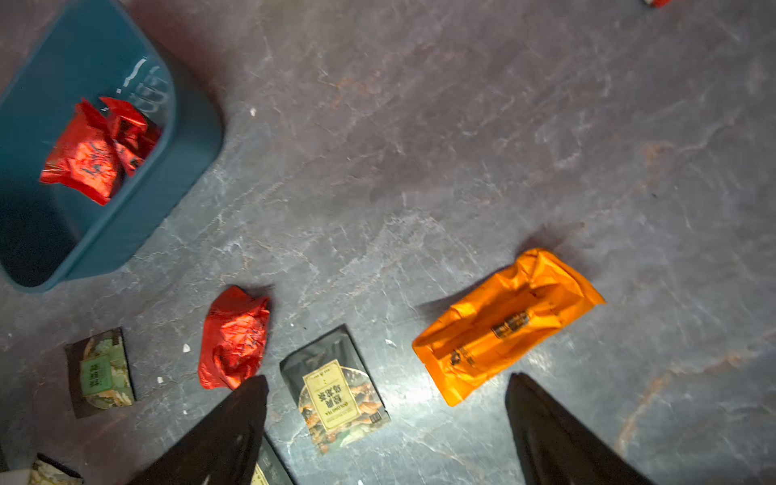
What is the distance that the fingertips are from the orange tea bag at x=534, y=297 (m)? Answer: Close to 0.155m.
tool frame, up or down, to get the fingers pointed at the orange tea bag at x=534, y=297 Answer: For pointing at the orange tea bag at x=534, y=297, the required vertical shift in the gripper frame is down.
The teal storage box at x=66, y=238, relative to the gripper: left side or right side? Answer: Left, judging by the image.
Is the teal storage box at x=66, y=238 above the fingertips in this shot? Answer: Yes.
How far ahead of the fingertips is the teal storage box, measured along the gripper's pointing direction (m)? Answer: 0.207m in the pointing direction.
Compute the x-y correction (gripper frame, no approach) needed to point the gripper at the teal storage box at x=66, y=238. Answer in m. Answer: Move the gripper 0.358m to the left and 0.048m down.
